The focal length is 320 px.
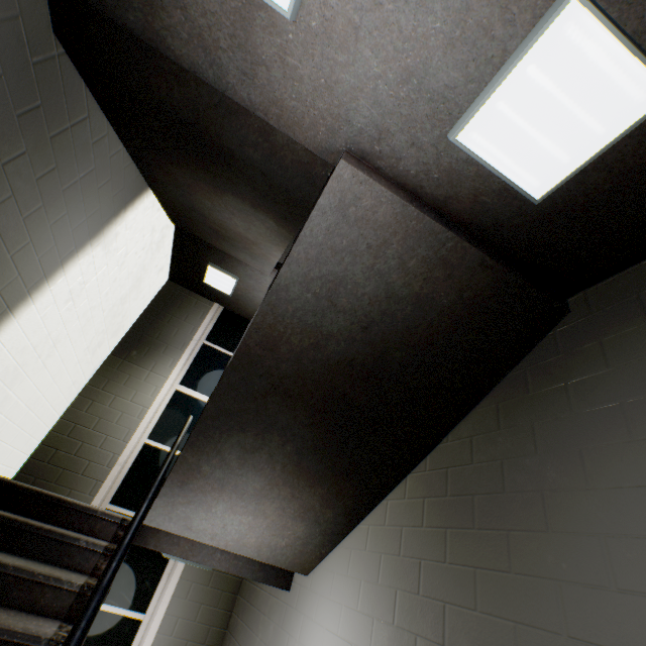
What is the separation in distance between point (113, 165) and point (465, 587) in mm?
3642

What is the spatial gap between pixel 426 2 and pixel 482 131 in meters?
0.47

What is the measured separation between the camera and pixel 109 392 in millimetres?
4527

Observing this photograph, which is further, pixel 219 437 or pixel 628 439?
pixel 219 437

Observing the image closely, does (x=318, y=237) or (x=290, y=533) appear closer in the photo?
(x=318, y=237)

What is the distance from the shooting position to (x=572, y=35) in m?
1.03

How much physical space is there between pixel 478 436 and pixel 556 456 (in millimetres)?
473

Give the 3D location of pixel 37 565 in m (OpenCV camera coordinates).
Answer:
(-1.75, 1.49, 1.98)

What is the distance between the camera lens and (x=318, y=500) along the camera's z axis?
2469 mm

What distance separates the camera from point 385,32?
1.17 metres

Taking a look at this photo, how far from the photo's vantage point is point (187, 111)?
173cm

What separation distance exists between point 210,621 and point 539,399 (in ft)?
15.1

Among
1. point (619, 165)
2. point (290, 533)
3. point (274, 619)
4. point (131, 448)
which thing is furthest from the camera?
point (131, 448)

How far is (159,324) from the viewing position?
5277 millimetres

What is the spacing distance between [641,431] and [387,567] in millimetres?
1667

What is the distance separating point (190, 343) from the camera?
17.5ft

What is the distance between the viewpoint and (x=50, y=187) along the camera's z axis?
2080 millimetres

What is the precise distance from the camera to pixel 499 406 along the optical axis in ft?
6.31

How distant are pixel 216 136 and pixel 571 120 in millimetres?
1665

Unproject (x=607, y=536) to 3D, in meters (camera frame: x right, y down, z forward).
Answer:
(1.07, 0.80, 1.22)

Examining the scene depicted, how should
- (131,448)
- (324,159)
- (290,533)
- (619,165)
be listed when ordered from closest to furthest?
(619,165) < (324,159) < (290,533) < (131,448)

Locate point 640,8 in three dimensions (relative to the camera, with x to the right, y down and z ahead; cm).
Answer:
(97, -96, 99)
